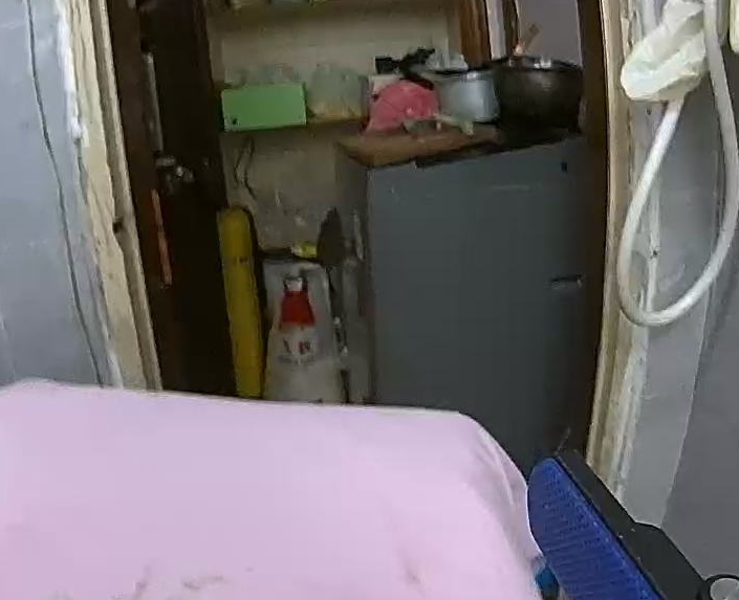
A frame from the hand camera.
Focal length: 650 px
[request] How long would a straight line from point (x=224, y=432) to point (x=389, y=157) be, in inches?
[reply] 29.5
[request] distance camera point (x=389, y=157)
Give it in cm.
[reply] 117.3
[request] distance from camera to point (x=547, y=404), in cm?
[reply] 135.1
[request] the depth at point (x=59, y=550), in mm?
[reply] 393
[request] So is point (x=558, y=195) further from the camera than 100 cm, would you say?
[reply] Yep
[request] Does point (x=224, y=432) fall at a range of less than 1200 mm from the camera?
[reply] Yep
